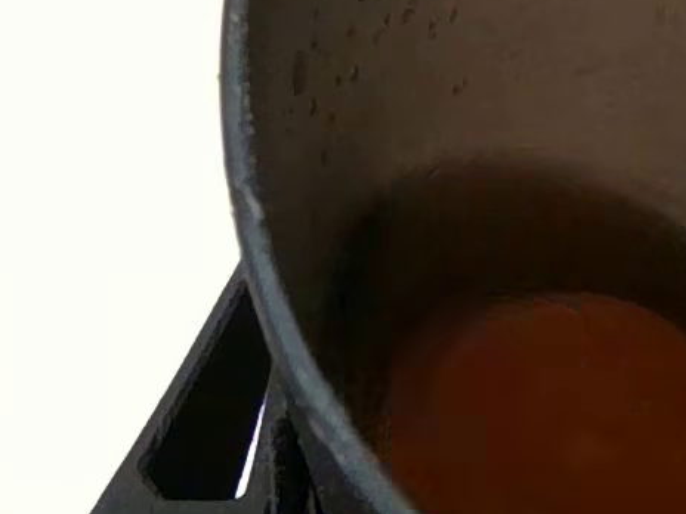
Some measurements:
Please tell me the depth of the point at <31, 14> as seen from the camera. (in inches) Number only.
15.4
how far between the point at <58, 53> and the point at <9, 157>
(in inches) Number only.
2.2
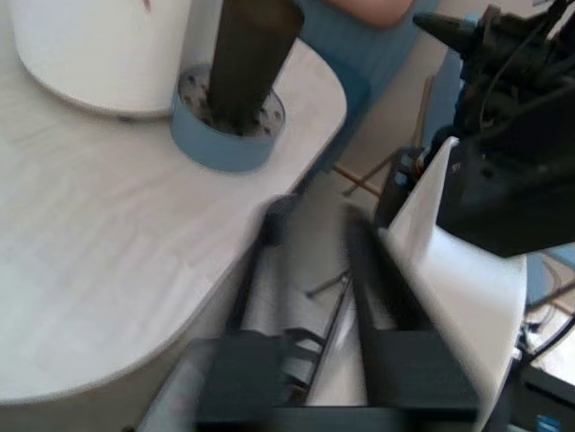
Please tell me the depth of the point at <61, 38> as seen from the camera. (in inches) Number only.
14.8
how far between the point at <140, 162> and the point at <35, 402>
(in inches) Number only.
9.9
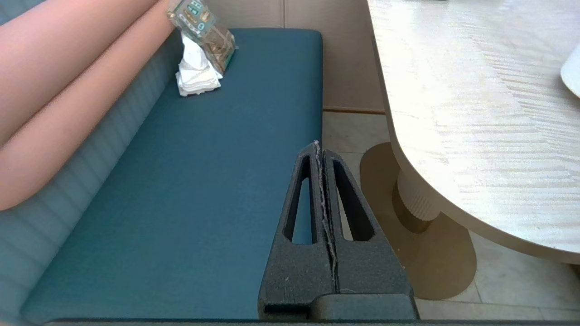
Please tell me the depth of the point at <113, 213> as seen from the camera. (in inches) Number only.
24.9
how far between the point at <292, 73> and the point at <184, 201>
(in inches) Number only.
23.4
